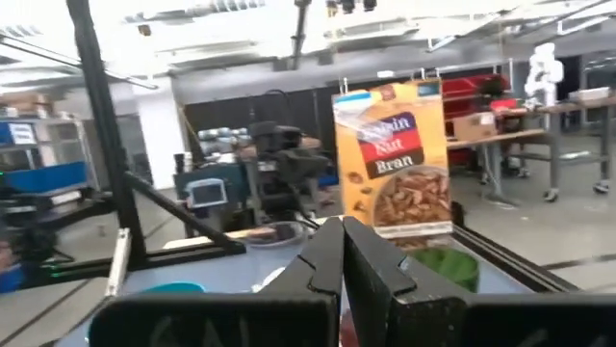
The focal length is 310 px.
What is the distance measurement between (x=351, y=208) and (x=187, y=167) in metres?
2.552

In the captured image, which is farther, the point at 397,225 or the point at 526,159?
the point at 526,159

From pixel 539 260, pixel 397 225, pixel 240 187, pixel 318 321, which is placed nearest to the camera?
pixel 318 321

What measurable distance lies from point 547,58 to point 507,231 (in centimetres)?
173.3

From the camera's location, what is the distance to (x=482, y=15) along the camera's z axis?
4599 mm

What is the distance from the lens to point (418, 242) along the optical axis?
59.5cm

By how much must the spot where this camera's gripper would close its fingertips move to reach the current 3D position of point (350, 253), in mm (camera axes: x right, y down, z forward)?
(1, 3, -24)

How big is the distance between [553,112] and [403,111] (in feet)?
10.506

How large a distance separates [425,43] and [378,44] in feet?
2.422

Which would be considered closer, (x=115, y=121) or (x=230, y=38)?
(x=115, y=121)

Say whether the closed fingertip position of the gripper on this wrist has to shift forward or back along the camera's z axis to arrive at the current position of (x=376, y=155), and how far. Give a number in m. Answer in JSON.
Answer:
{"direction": "forward", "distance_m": 0.472}

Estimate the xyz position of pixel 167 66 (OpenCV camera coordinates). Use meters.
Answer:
(-2.105, -1.634, 4.606)

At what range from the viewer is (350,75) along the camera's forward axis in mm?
4731

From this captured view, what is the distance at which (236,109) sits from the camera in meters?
4.395

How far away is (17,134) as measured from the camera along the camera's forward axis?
10.832 ft

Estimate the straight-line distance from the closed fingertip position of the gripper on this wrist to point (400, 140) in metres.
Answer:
0.495

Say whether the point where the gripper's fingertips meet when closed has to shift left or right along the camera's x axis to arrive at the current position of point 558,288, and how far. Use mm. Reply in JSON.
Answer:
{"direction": "right", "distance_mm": 329}

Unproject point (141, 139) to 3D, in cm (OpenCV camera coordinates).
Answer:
(-255.3, -55.3, 471.9)

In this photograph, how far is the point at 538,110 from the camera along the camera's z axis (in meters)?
2.991

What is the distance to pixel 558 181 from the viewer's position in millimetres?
3089

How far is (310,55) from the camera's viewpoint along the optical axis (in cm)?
469.6

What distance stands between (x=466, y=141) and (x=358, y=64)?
2.332 m

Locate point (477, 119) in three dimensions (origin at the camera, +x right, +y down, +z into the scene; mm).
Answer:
(1643, -547, 2993)

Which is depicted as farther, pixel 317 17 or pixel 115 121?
pixel 317 17

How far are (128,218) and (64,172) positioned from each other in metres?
4.030

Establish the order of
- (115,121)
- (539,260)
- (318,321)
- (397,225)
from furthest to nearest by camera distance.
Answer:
(539,260) → (115,121) → (397,225) → (318,321)

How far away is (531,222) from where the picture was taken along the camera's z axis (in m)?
2.651
